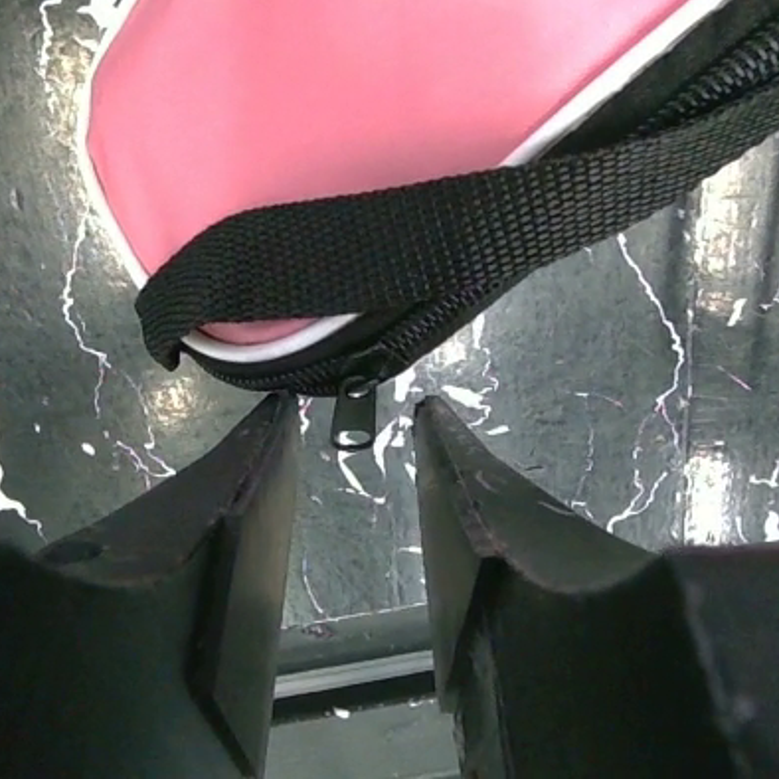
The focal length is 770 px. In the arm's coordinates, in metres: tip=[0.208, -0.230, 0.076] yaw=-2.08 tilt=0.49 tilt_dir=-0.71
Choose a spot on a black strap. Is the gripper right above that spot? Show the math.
Black strap: pixel (390, 250)
Where the gripper would land: (331, 291)
Gap right in the picture: about 0.002 m
Gap up in the picture: about 0.040 m
Picture right, in the arm's axes = (cos(yaw), sin(yaw)) = (cos(-2.08), sin(-2.08)) = (-0.487, -0.873)
Picture up, in the arm's axes = (-sin(yaw), cos(yaw)) = (0.873, -0.487)
Move = gap right * picture right + gap up * picture up = 0.002 * (-0.487, -0.873) + 0.040 * (0.873, -0.487) = (0.034, -0.021) m
Goal = tip + move = (0.208, -0.230) + (0.034, -0.021) = (0.242, -0.251) m
Length of the move = sqrt(0.034^2 + (-0.021)^2) = 0.040 m
Lined up (within 0.02 m)? 0.040 >= 0.02, so no
